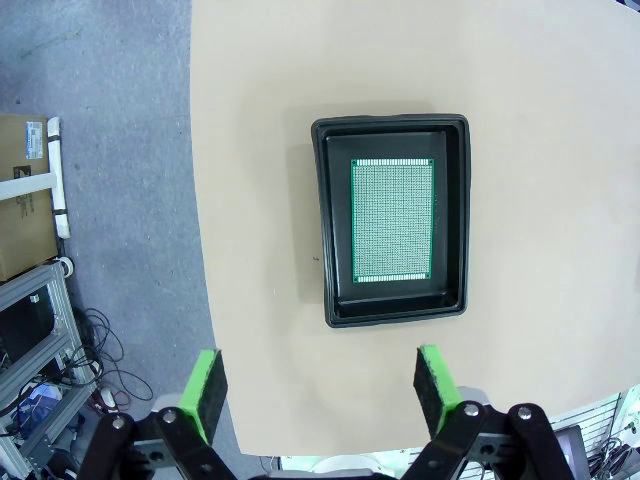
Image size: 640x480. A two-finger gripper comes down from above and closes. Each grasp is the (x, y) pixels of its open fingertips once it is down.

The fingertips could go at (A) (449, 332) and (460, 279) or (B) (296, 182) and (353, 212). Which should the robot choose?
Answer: B

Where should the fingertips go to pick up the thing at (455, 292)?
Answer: [[306, 213], [344, 211]]

